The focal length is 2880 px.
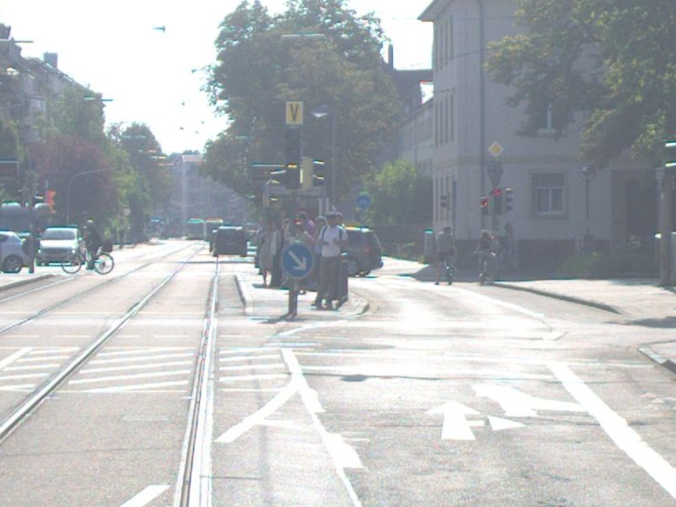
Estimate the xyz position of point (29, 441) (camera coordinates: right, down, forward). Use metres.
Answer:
(-2.18, 1.33, 20.37)

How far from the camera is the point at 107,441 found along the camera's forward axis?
67.0 feet

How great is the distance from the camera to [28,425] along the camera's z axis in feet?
72.9

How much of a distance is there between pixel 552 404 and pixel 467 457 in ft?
21.6

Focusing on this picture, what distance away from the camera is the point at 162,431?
2136 centimetres

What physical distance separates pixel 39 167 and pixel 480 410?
5541 centimetres

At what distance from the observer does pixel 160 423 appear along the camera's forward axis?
22.3 metres

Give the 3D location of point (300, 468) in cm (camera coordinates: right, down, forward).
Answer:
(-24, 138, 1852)

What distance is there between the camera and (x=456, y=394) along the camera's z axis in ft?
90.8

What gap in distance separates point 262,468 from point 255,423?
4.30m

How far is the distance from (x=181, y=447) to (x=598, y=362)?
16.1 m

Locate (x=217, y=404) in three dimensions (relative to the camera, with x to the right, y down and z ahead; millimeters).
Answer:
(-1047, 1299, 24920)

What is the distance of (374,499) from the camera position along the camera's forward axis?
1667 cm

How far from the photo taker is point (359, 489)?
17.0 m

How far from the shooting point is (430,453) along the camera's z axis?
20.2 metres

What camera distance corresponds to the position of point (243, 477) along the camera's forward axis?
58.0ft
